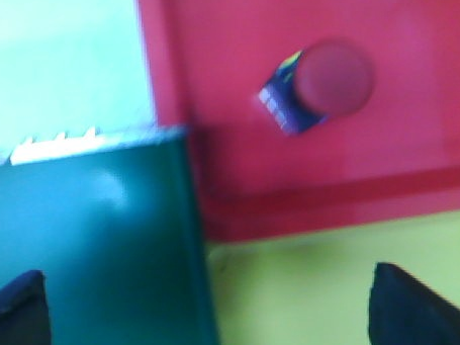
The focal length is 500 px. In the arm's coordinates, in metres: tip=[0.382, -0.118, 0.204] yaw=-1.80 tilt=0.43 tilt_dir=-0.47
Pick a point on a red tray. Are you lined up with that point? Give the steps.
Red tray: pixel (453, 91)
Spot straight below the gripper: (189, 252)
Error right in the image ≈ 0.177 m
Error up in the image ≈ 0.092 m
Image right, in the arm's axes = (cos(yaw), sin(yaw)) = (cos(-1.80), sin(-1.80)) = (-0.227, -0.974)
Image up, in the arm's axes = (-sin(yaw), cos(yaw)) = (0.974, -0.227)
Move = error right * image right + error up * image up = 0.177 * (-0.227, -0.974) + 0.092 * (0.974, -0.227) = (0.049, -0.193) m
Goal = tip + move = (0.382, -0.118) + (0.049, -0.193) = (0.431, -0.311) m
Distance to move = sqrt(0.049^2 + (-0.193)^2) = 0.199 m
Lined up (within 0.02 m)? 0.199 >= 0.02, so no
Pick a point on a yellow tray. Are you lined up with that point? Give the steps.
Yellow tray: pixel (342, 322)
Spot straight below the gripper: (189, 252)
Error right in the image ≈ 0.100 m
Error up in the image ≈ -0.054 m
Image right, in the arm's axes = (cos(yaw), sin(yaw)) = (cos(-1.80), sin(-1.80)) = (-0.227, -0.974)
Image up, in the arm's axes = (-sin(yaw), cos(yaw)) = (0.974, -0.227)
Move = error right * image right + error up * image up = 0.100 * (-0.227, -0.974) + (-0.054) * (0.974, -0.227) = (-0.075, -0.085) m
Goal = tip + move = (0.382, -0.118) + (-0.075, -0.085) = (0.307, -0.203) m
Distance to move = sqrt((-0.075)^2 + (-0.085)^2) = 0.113 m
Lined up (within 0.02 m)? 0.113 >= 0.02, so no
